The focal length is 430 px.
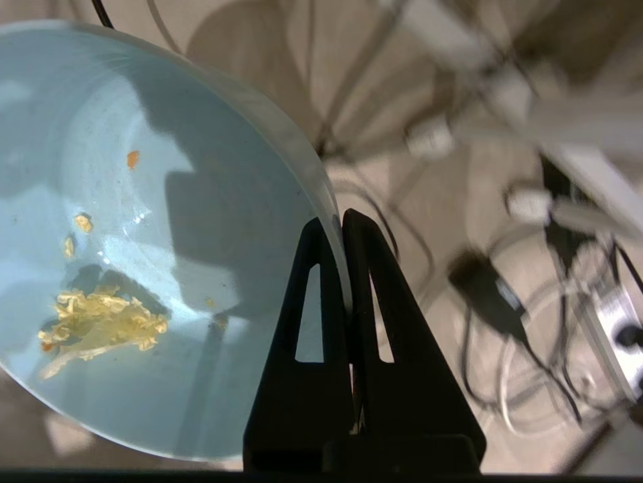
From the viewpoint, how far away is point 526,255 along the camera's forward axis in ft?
1.876

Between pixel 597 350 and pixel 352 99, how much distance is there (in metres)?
0.526

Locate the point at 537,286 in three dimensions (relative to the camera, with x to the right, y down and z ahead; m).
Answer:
(0.289, 0.060, 0.586)

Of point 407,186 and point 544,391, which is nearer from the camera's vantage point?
point 407,186

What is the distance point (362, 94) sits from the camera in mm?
449

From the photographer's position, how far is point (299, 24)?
41.2 cm

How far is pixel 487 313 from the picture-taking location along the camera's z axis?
0.542m

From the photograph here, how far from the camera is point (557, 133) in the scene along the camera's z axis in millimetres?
298

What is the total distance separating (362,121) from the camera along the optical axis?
17.93 inches

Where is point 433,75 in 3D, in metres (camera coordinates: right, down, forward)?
(0.119, -0.177, 0.464)

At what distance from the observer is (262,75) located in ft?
1.361

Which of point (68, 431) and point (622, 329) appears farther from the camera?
point (622, 329)

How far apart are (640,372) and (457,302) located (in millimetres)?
338

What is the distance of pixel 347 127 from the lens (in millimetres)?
453

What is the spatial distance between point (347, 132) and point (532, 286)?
0.334 m

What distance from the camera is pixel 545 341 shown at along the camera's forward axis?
622 millimetres

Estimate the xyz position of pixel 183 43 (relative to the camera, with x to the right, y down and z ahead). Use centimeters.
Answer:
(-12.7, -18.1, 38.8)

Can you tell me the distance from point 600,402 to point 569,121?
1.906 ft

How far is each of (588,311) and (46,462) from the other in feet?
2.352

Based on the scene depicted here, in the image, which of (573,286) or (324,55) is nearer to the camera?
(324,55)

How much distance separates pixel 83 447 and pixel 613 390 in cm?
74.7
